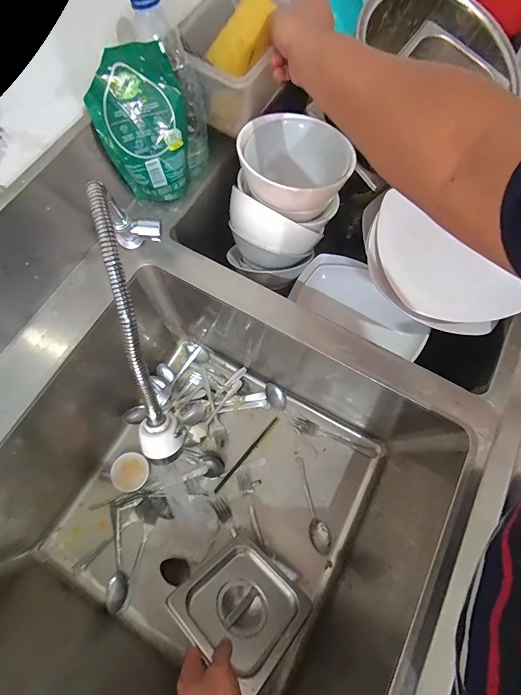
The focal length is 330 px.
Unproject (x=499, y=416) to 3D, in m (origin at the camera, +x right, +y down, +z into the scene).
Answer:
(0.297, 0.086, 0.416)

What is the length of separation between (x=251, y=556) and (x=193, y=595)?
11.6 cm

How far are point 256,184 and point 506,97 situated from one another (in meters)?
0.30

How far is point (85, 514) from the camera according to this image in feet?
2.13

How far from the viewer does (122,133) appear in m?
0.43

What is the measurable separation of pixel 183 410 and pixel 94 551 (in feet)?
1.00

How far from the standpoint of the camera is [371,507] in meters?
0.60

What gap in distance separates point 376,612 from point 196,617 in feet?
1.05

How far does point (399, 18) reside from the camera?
1.745 feet

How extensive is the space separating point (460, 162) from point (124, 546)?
760mm

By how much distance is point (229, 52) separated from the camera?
0.47m

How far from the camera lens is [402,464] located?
0.57 meters

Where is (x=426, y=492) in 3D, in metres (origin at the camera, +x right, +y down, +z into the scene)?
(0.227, 0.198, 0.456)

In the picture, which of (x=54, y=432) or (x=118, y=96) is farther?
(x=54, y=432)

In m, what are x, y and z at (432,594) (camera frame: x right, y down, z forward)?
(0.187, 0.267, 0.361)

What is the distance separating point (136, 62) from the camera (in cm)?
38.8

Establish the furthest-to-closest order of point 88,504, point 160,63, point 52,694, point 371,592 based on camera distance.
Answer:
point 88,504
point 371,592
point 52,694
point 160,63

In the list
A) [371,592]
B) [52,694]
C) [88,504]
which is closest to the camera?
[52,694]

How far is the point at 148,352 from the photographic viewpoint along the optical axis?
0.72 m

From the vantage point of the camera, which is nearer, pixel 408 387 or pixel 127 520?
pixel 408 387

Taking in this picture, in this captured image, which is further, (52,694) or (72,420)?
(72,420)

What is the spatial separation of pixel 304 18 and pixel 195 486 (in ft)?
2.38

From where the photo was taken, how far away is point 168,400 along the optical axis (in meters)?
0.72
